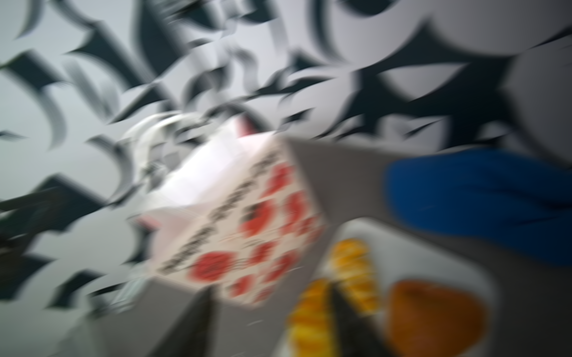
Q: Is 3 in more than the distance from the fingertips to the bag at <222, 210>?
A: No
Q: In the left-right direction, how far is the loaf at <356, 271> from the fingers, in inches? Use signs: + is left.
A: -5.4
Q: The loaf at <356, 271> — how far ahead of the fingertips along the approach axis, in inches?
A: 6.5
